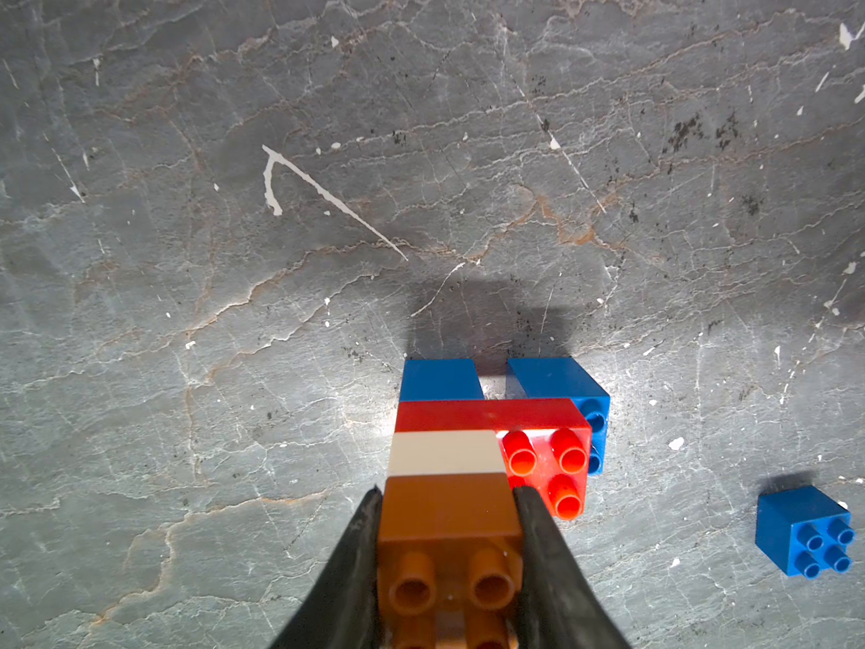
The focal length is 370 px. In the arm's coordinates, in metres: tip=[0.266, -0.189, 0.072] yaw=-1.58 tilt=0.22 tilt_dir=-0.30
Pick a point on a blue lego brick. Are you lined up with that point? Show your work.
Blue lego brick: pixel (805, 535)
Where the gripper would land: (453, 518)
Offset right in the picture ≈ 0.176 m
Offset up in the picture ≈ -0.072 m
Picture right, in the arm's axes = (cos(yaw), sin(yaw)) = (cos(-1.58), sin(-1.58)) = (-0.009, -1.000)
Picture up, in the arm's axes = (-sin(yaw), cos(yaw)) = (1.000, -0.009)
Move = offset right × picture right + offset up × picture up = 0.176 × (-0.009, -1.000) + (-0.072) × (1.000, -0.009) = (-0.074, -0.175) m
New position = tip + move = (0.266, -0.189) + (-0.074, -0.175) = (0.192, -0.364) m
Distance to move = √((-0.074)² + (-0.175)²) = 0.190 m
Lined up (within 0.02 m)? 0.190 ≥ 0.02, so no
